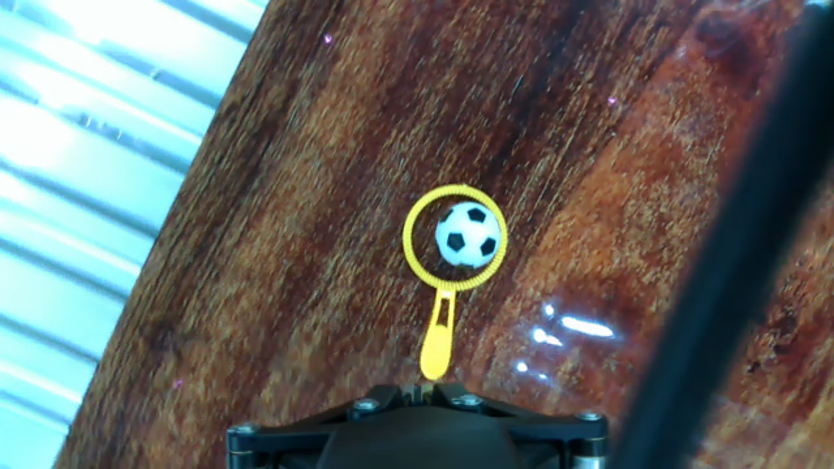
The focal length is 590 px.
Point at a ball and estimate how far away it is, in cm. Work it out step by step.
Pixel: (467, 233)
Endpoints: (435, 235), (501, 235)
Span in the image = 501 - 435 = 66 px
Real span ≈ 3.5 cm
Distance = focal length * real span / span in the image = 590 * 3.5 / 66 = 31.3 cm
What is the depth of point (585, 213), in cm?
34.4
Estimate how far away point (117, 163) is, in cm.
33.0
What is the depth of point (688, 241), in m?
0.349
